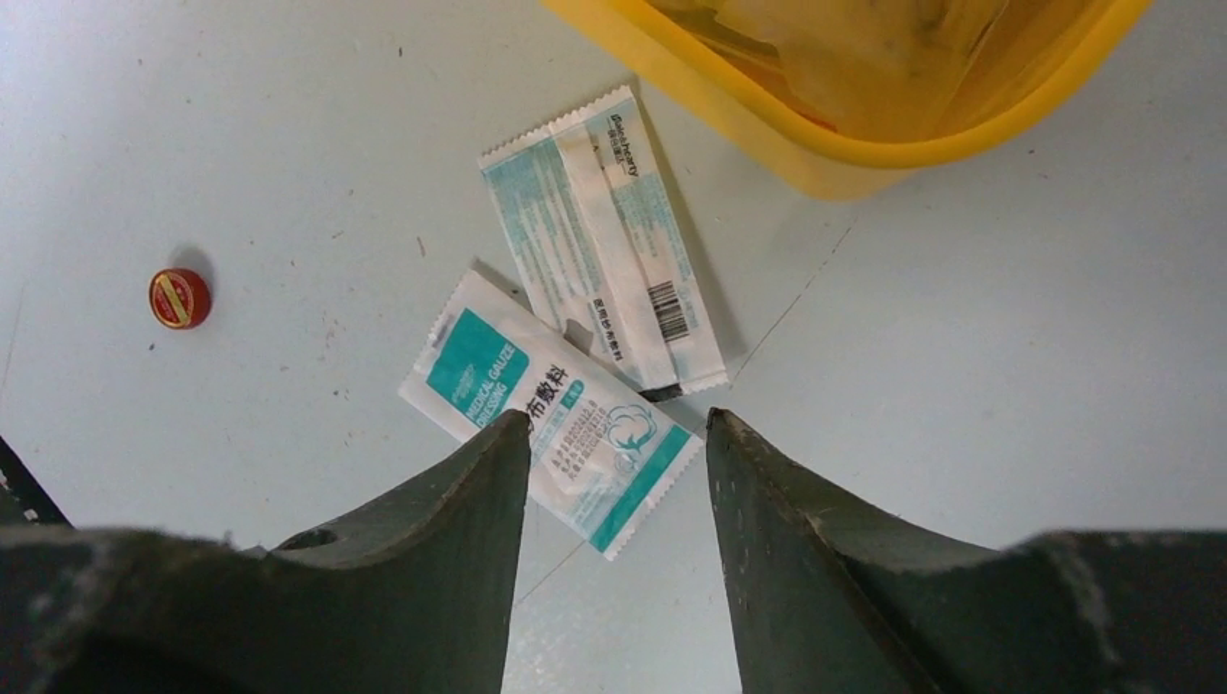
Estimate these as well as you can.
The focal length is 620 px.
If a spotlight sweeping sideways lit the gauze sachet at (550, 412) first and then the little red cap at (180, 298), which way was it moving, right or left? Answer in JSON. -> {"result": "left"}
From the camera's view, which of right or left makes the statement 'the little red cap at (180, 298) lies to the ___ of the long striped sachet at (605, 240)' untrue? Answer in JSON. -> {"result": "right"}
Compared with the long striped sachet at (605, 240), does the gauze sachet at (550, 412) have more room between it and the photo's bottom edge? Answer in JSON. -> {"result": "no"}
